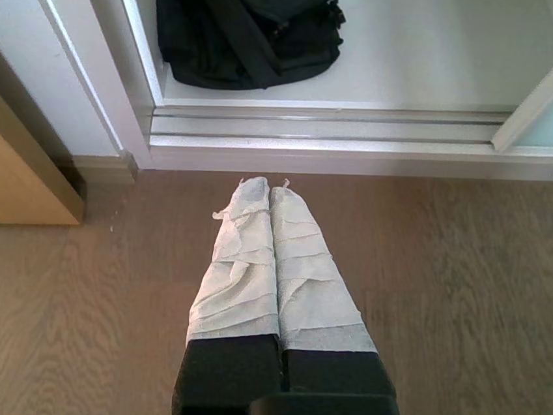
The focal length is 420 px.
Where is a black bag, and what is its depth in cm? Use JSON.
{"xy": [248, 23], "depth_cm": 70.5}
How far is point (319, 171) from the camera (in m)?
0.813
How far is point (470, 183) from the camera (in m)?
0.800
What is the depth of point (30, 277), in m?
0.749
